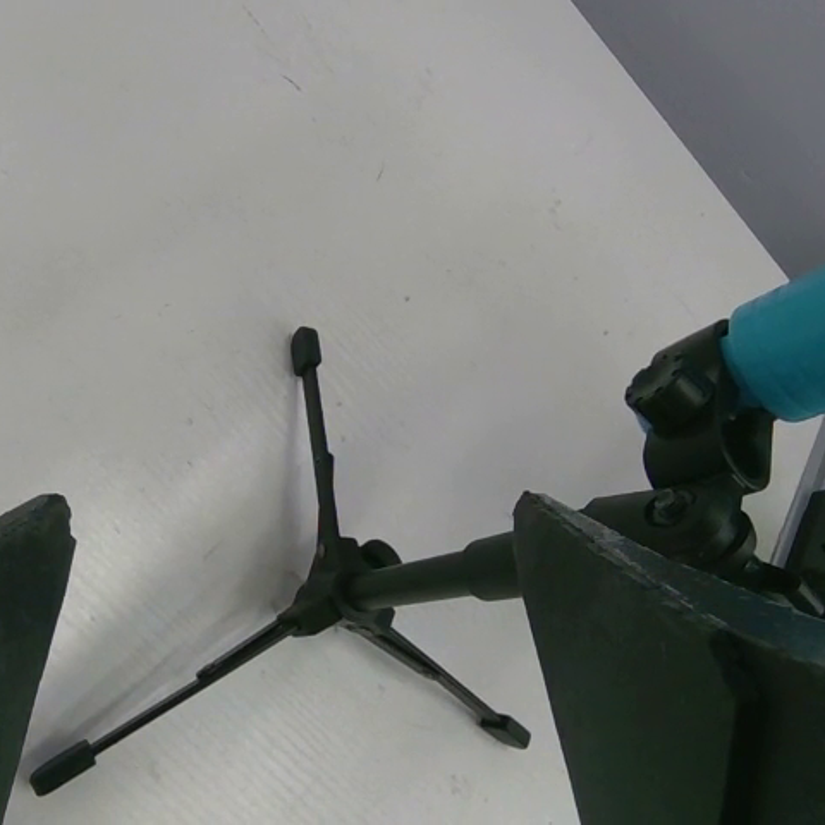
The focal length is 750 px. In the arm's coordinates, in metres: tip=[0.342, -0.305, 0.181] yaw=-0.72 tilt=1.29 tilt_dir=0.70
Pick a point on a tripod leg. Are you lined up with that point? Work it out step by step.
Tripod leg: pixel (73, 760)
Where the gripper would land if it went straight down: (104, 602)
Error right in the image: about -0.008 m
Error up in the image: about -0.053 m
Image right, in the arm's axes = (cos(yaw), sin(yaw)) = (cos(-0.72), sin(-0.72)) = (0.752, -0.659)
Image up, in the arm's axes = (-sin(yaw), cos(yaw)) = (0.659, 0.752)
Move = error right * image right + error up * image up = -0.008 * (0.752, -0.659) + (-0.053) * (0.659, 0.752) = (-0.041, -0.035) m
Target = tip + move = (0.342, -0.305) + (-0.041, -0.035) = (0.301, -0.340) m
Distance to move = sqrt((-0.041)^2 + (-0.035)^2) = 0.054 m
Lined up (within 0.02 m)? 0.054 >= 0.02, so no
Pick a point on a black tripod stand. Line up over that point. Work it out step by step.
Black tripod stand: pixel (322, 609)
Where the gripper would land if it went straight down: (104, 602)
Error right in the image: about 0.072 m
Error up in the image: about -0.002 m
Image right, in the arm's axes = (cos(yaw), sin(yaw)) = (cos(-0.72), sin(-0.72)) = (0.752, -0.659)
Image up, in the arm's axes = (-sin(yaw), cos(yaw)) = (0.659, 0.752)
Move = error right * image right + error up * image up = 0.072 * (0.752, -0.659) + (-0.002) * (0.659, 0.752) = (0.053, -0.049) m
Target = tip + move = (0.342, -0.305) + (0.053, -0.049) = (0.395, -0.354) m
Distance to move = sqrt(0.053^2 + (-0.049)^2) = 0.072 m
Lined up before moving (within 0.02 m)? 0.072 >= 0.02, so no
